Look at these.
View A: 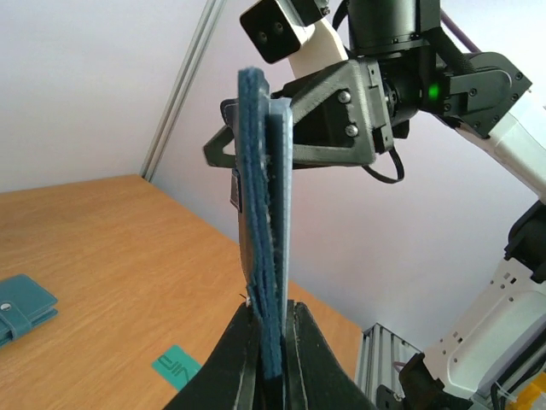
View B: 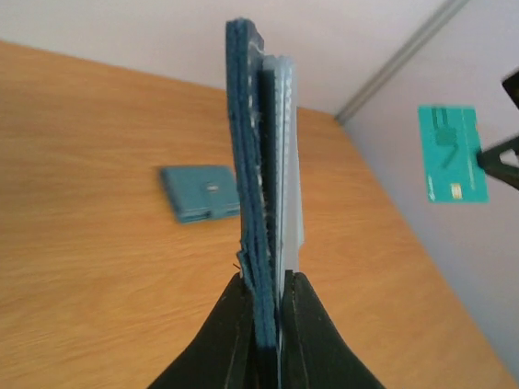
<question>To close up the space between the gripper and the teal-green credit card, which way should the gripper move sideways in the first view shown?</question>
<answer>Left</answer>
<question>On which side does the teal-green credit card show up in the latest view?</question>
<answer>Right</answer>
